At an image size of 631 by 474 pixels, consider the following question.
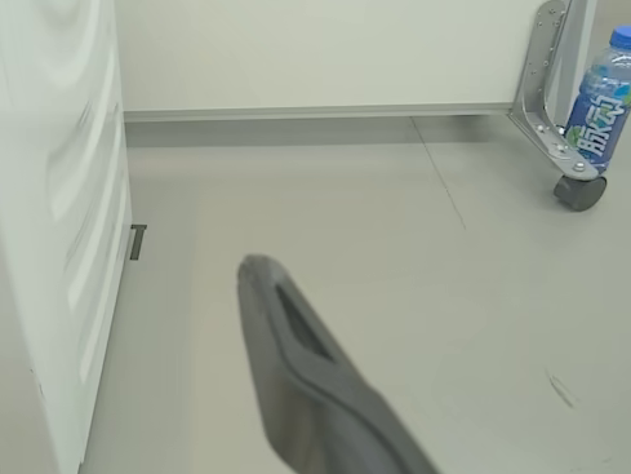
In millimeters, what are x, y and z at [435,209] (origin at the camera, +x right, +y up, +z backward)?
(152, 39, -949)

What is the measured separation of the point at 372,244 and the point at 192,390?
1.065 ft

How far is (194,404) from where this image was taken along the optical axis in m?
0.641

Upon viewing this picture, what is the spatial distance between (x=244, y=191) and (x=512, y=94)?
0.420 meters

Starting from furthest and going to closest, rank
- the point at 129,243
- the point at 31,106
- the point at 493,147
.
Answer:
the point at 493,147 > the point at 129,243 > the point at 31,106

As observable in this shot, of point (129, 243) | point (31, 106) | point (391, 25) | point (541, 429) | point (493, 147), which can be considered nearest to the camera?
point (31, 106)

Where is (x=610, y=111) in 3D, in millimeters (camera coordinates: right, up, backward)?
(380, 171, -998)

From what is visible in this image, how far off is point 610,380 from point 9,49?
0.646 metres

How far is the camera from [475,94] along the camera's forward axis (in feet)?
3.451

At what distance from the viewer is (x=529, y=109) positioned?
41.68 inches

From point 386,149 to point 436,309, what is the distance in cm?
35.2

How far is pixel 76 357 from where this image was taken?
51.9 cm

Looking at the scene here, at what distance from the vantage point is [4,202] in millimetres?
330

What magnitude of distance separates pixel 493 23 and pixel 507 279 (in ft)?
1.228

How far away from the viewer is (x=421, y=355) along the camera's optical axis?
0.734 meters

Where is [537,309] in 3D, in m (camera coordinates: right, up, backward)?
(0.230, -0.076, -0.807)

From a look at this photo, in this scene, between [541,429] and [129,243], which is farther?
[129,243]

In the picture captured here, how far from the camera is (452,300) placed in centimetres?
80.7

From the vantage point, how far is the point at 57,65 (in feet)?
1.422

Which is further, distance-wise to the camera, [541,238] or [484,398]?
[541,238]

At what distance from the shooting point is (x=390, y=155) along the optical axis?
1.058 meters

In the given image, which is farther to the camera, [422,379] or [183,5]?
[183,5]

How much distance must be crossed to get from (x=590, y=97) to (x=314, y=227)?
1.373ft
